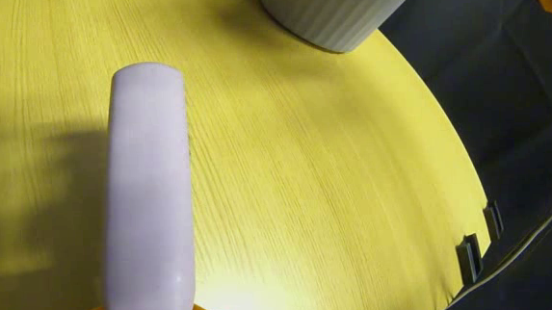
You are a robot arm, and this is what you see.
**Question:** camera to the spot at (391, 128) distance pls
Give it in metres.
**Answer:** 0.36 metres.

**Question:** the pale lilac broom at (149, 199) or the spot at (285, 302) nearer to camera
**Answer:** The pale lilac broom at (149, 199) is the nearer one.

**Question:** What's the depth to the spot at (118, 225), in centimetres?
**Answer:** About 9 centimetres.

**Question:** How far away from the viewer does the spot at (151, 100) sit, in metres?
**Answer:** It's roughly 0.11 metres from the lens.

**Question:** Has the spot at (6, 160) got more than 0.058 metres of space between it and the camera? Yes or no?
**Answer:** Yes

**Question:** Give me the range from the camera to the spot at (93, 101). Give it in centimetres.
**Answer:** It's roughly 19 centimetres from the lens.

